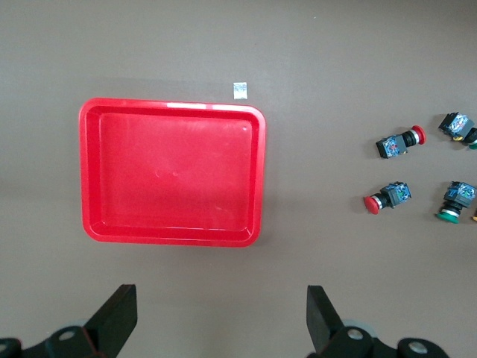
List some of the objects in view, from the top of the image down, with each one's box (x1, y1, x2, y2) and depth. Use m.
small white sticker: [233, 82, 247, 99], 0.533 m
red plastic tray: [79, 98, 266, 247], 0.554 m

